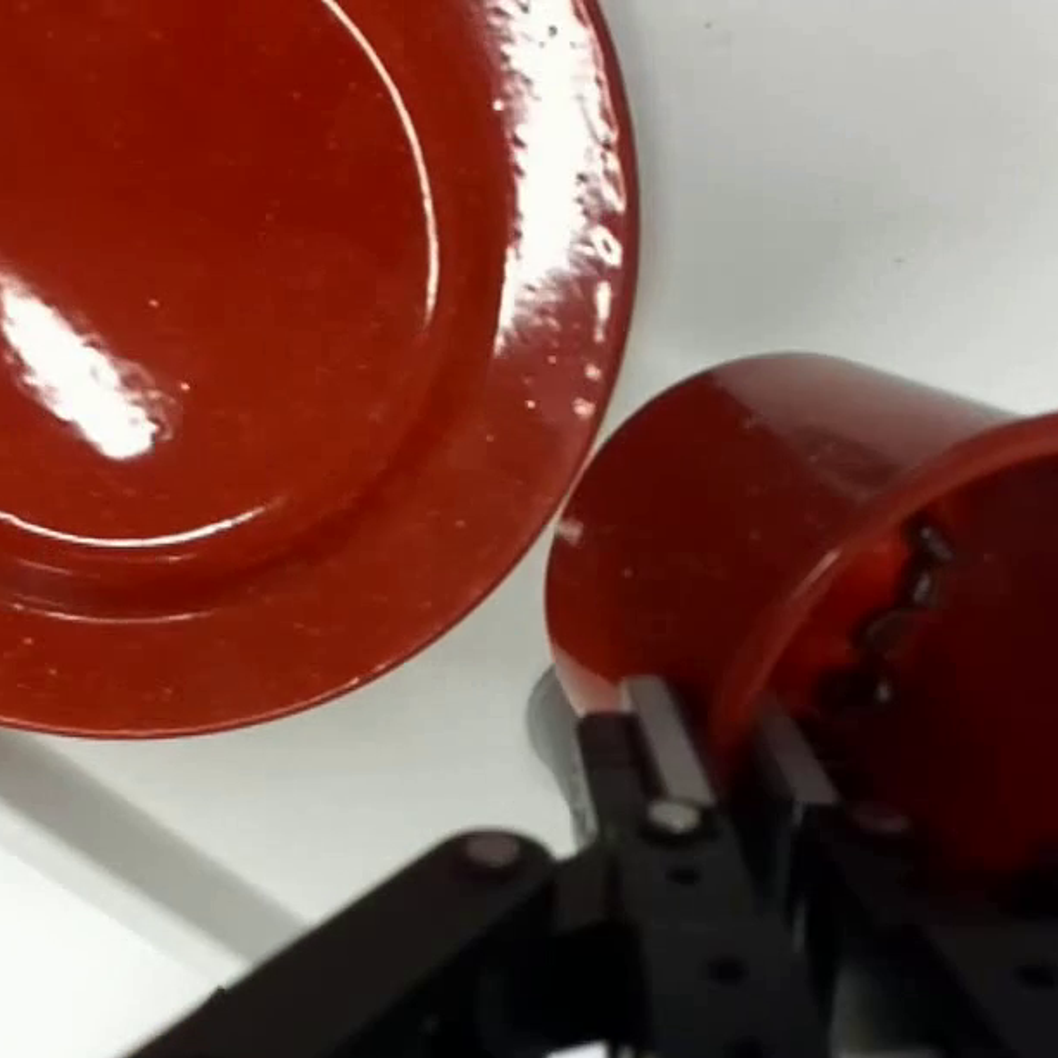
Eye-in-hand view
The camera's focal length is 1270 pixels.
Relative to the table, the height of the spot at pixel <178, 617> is 1.7cm.
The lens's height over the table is 33.3cm.
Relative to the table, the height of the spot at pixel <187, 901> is 1.9cm.
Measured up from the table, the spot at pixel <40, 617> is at 1.7cm.
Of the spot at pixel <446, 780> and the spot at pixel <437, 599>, the spot at pixel <437, 599> is higher.
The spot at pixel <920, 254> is 0.0cm above the table.
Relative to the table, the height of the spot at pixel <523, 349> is 1.6cm.
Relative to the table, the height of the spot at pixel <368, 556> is 1.6cm.
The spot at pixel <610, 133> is 1.9cm above the table.
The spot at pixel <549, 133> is 1.6cm above the table.
